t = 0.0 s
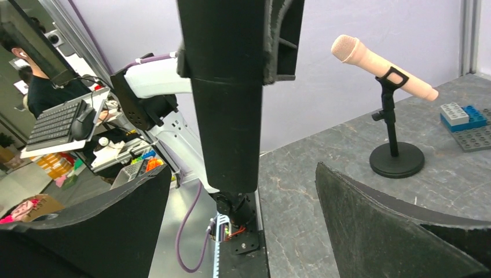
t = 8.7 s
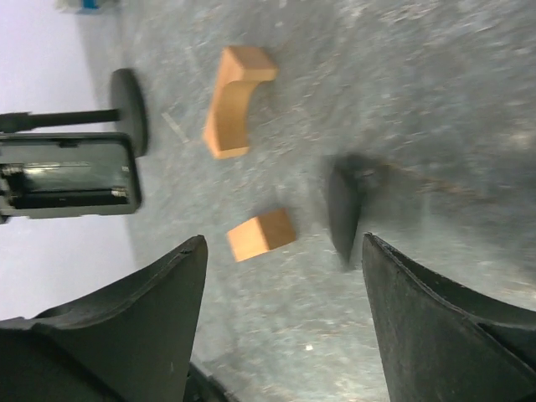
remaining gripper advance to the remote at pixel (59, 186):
1.8 cm
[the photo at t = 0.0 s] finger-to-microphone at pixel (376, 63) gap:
44.1 cm
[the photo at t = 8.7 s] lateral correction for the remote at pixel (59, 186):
left by 9.2 cm
